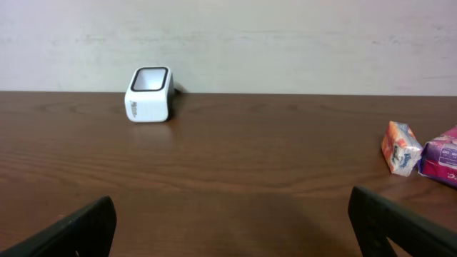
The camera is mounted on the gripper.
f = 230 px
### fingertips to the red-pink pack at x=438, y=161, forward component along the approach axis only?
19.5 cm

### What's the lateral misalignment of the red-pink pack at x=438, y=161 relative to the jaws?
right: 28.8 cm

